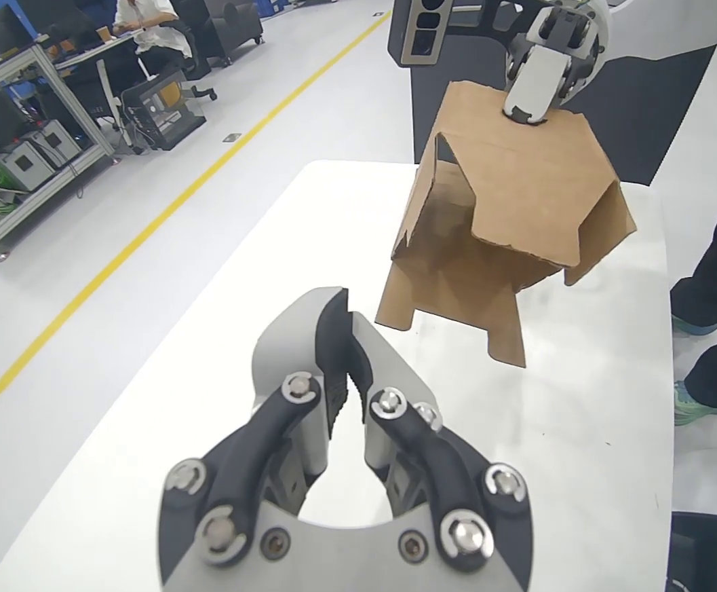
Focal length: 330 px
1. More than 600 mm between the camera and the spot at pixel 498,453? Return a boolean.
False
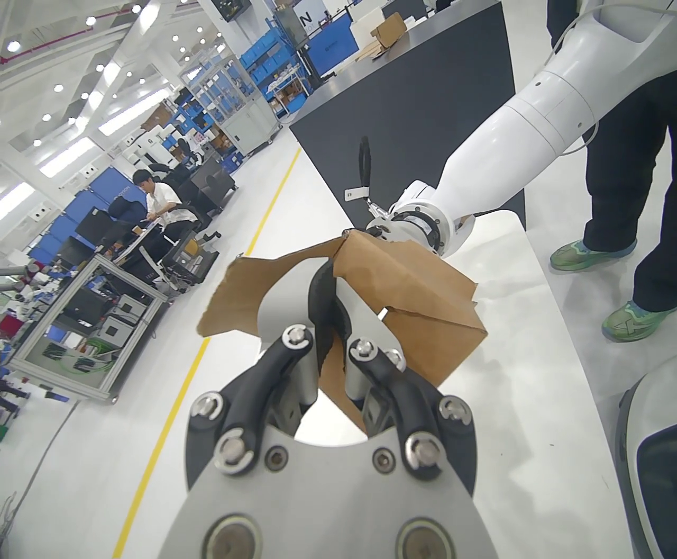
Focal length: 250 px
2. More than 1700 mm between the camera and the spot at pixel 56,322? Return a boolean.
True
